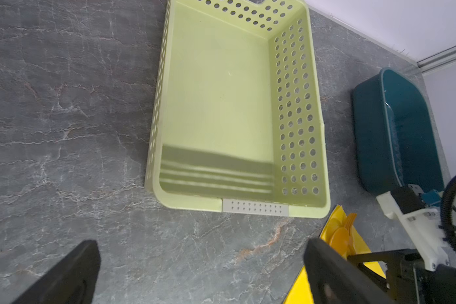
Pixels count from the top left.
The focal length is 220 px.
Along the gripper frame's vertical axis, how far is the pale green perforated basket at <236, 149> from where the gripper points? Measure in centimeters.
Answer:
down by 8.1 cm
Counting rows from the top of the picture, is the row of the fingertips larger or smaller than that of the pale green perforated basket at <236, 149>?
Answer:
larger
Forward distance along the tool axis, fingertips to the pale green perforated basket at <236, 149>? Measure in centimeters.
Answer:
roughly 21.1 cm
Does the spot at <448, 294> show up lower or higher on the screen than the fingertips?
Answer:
lower
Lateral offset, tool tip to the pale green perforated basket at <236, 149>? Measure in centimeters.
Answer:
right by 6.0 cm
